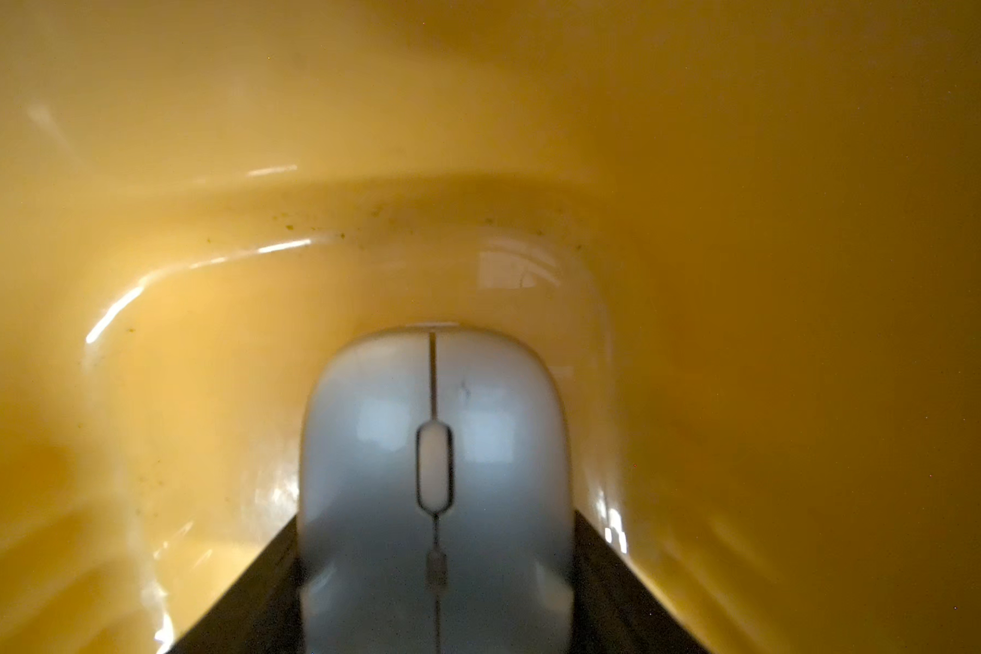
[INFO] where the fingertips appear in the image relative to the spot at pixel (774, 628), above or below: Above
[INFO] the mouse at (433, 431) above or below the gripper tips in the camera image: Above
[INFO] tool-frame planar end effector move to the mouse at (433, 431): Left 0.002 m / up 0.039 m
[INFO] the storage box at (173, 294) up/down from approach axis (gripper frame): Up 0.056 m
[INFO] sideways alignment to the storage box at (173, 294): Left 0.062 m
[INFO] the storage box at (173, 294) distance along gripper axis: 0.013 m
